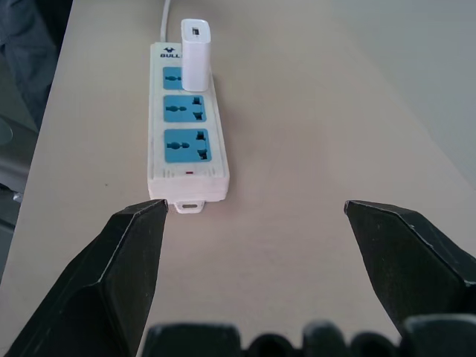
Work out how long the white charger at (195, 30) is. 5.7 centimetres
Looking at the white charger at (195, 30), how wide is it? 2.2 centimetres
